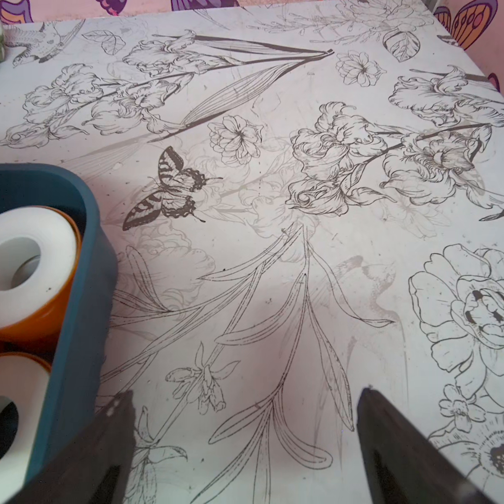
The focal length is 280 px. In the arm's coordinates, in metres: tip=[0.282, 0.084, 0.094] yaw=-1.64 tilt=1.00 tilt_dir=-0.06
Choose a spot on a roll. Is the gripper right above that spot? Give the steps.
Roll: pixel (8, 275)
Where the gripper would land: (249, 418)
Gap right in the image ≈ -0.142 m
Gap up in the image ≈ 0.066 m
Image right, in the arm's axes = (cos(yaw), sin(yaw)) = (cos(-1.64), sin(-1.64)) = (-0.069, -0.998)
Image up, in the arm's axes = (-sin(yaw), cos(yaw)) = (0.998, -0.069)
Move = gap right × image right + gap up × image up = -0.142 × (-0.069, -0.998) + 0.066 × (0.998, -0.069) = (0.076, 0.137) m
Goal = tip + move = (0.282, 0.084) + (0.076, 0.137) = (0.358, 0.221) m
Length of the move = √(0.076² + 0.137²) = 0.157 m
Lined up (within 0.02 m)? 0.157 ≥ 0.02, so no
